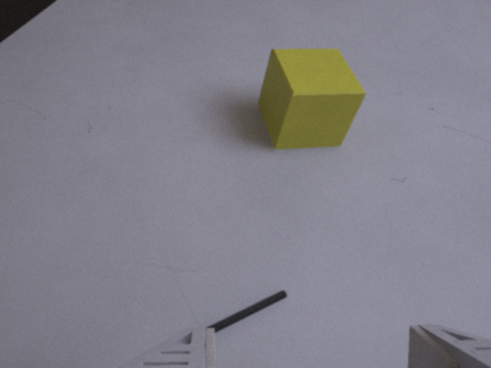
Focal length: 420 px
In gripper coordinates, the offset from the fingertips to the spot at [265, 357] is 0.005 m left, 0.023 m down and 0.040 m forward.
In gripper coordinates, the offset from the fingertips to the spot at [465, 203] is 0.097 m right, 0.019 m up and 0.102 m forward.
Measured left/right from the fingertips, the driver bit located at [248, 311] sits 0.010 m left.
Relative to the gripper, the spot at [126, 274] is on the left.
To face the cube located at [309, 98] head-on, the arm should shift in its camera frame up.
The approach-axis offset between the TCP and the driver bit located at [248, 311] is 0.049 m.
